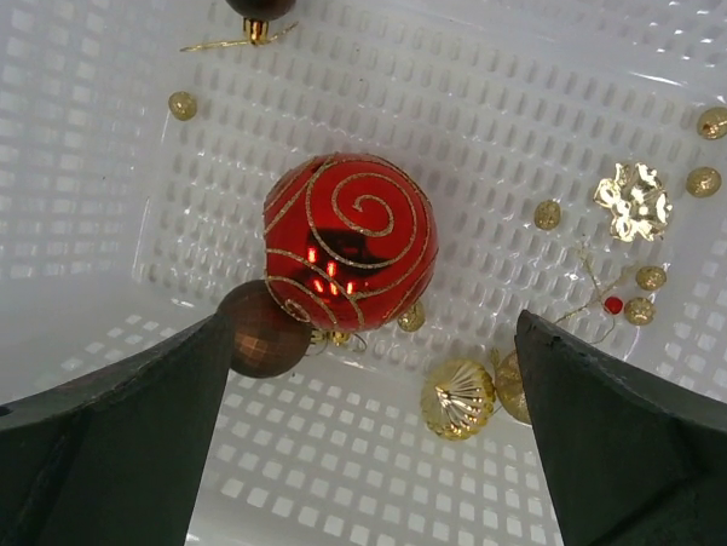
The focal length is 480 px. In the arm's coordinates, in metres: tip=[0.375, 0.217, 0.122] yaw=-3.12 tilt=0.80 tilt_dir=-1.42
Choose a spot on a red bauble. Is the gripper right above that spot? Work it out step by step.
Red bauble: pixel (351, 237)
Going straight down, the gripper lands at: (387, 305)
Gap right in the picture ~ -0.012 m
Gap up in the picture ~ 0.026 m
Picture right, in the arm's axes = (cos(yaw), sin(yaw)) = (cos(-3.12), sin(-3.12)) = (-1.000, -0.022)
Picture up, in the arm's axes = (-sin(yaw), cos(yaw)) = (0.022, -1.000)
Move = gap right * picture right + gap up * picture up = -0.012 * (-1.000, -0.022) + 0.026 * (0.022, -1.000) = (0.013, -0.026) m
Target = tip + move = (0.375, 0.217) + (0.013, -0.026) = (0.388, 0.191) m
Distance to move = sqrt(0.013**2 + (-0.026)**2) = 0.029 m
Lined up (within 0.02 m)? 0.029 >= 0.02, so no
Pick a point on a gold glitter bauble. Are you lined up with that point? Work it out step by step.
Gold glitter bauble: pixel (457, 391)
Going straight down, the gripper lands at: (387, 305)
Gap right in the picture ~ 0.029 m
Gap up in the picture ~ -0.049 m
Picture right, in the arm's axes = (cos(yaw), sin(yaw)) = (cos(-3.12), sin(-3.12)) = (-1.000, -0.022)
Picture up, in the arm's axes = (-sin(yaw), cos(yaw)) = (0.022, -1.000)
Move = gap right * picture right + gap up * picture up = 0.029 * (-1.000, -0.022) + (-0.049) * (0.022, -1.000) = (-0.030, 0.048) m
Target = tip + move = (0.375, 0.217) + (-0.030, 0.048) = (0.345, 0.265) m
Distance to move = sqrt((-0.030)**2 + 0.048**2) = 0.057 m
Lined up (within 0.02 m)? 0.057 >= 0.02, so no
